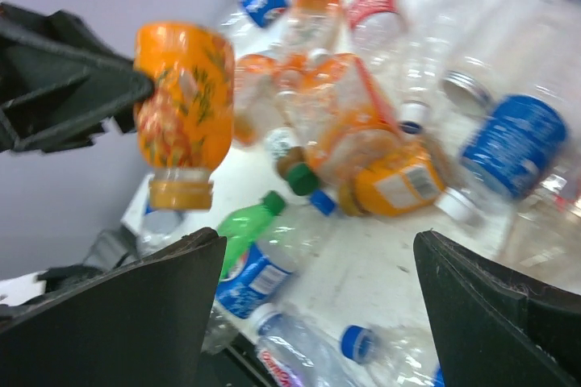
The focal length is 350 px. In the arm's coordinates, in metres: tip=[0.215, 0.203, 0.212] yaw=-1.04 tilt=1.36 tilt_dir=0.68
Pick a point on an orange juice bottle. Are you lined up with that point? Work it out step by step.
Orange juice bottle: pixel (343, 112)
Where the gripper would land if lowered straight down: (453, 299)
Offset right in the image ≈ -0.069 m
Offset up in the image ≈ 0.191 m
Image right, in the arm's axes = (cos(yaw), sin(yaw)) = (cos(-1.04), sin(-1.04)) = (0.506, -0.862)
Image up, in the arm's axes = (-sin(yaw), cos(yaw)) = (0.862, 0.506)
Move = offset right × image right + offset up × image up = -0.069 × (0.506, -0.862) + 0.191 × (0.862, 0.506) = (0.130, 0.156) m
New position = tip + move = (0.215, 0.203) + (0.130, 0.156) = (0.345, 0.359) m
Length of the move = √(0.130² + 0.156²) = 0.203 m
Lined up (within 0.02 m)? 0.203 ≥ 0.02, so no
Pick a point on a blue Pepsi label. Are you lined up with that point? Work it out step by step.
Blue Pepsi label: pixel (509, 153)
Where the gripper would land if lowered straight down: (453, 299)
Offset right in the image ≈ 0.074 m
Offset up in the image ≈ 0.102 m
Image right, in the arm's axes = (cos(yaw), sin(yaw)) = (cos(-1.04), sin(-1.04)) = (0.506, -0.862)
Image up, in the arm's axes = (-sin(yaw), cos(yaw)) = (0.862, 0.506)
Move = offset right × image right + offset up × image up = 0.074 × (0.506, -0.862) + 0.102 × (0.862, 0.506) = (0.125, -0.012) m
New position = tip + move = (0.215, 0.203) + (0.125, -0.012) = (0.340, 0.191) m
Length of the move = √(0.125² + (-0.012)²) = 0.126 m
Lined up (within 0.02 m)? 0.126 ≥ 0.02, so no
